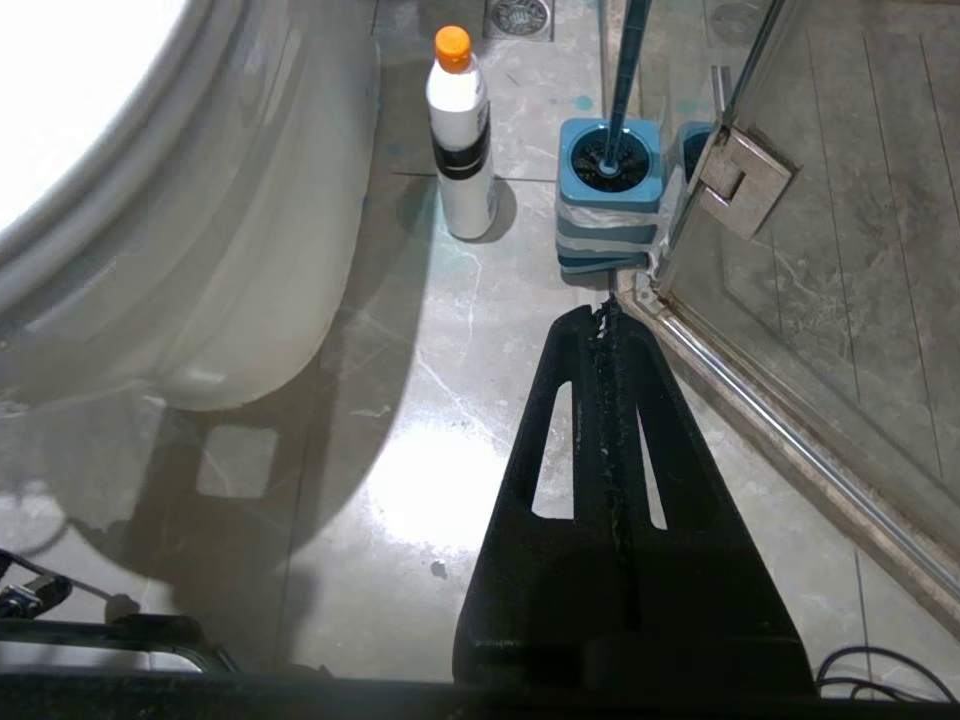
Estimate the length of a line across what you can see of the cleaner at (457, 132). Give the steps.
Actual size ~ 5.5 cm
Opposite edges: (433, 136), (489, 128)
Size in the image = sqrt((489 - 433)**2 + (136 - 128)**2) = 57 px
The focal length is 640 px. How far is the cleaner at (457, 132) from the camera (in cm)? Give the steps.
Depth = focal length * actual size / size in the image = 640 * 5.5 / 57 = 61.8 cm
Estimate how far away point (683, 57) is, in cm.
49.6
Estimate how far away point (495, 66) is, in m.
0.864
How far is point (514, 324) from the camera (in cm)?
74.6
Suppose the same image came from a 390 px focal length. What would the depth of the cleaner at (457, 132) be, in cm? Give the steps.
Depth = focal length * actual size / size in the image = 390 * 5.5 / 57 = 37.6 cm
